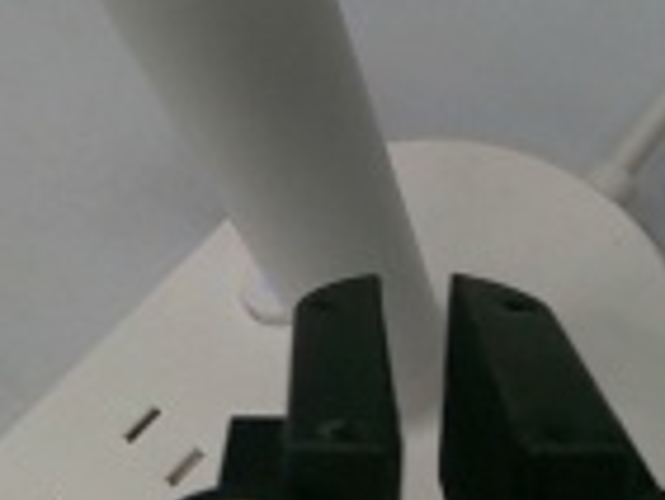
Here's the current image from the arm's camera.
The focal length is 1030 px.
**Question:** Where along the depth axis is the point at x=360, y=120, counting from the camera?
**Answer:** 118 millimetres.

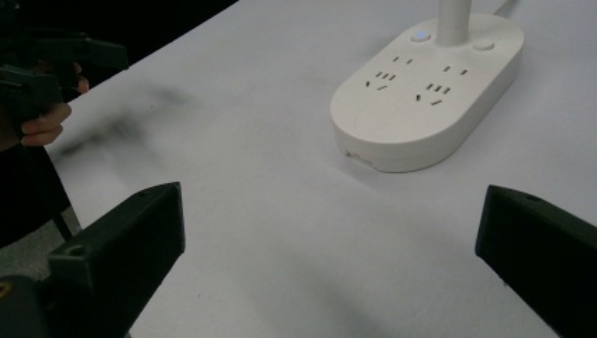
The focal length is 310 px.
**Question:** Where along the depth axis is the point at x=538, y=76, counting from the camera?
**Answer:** 236 millimetres.

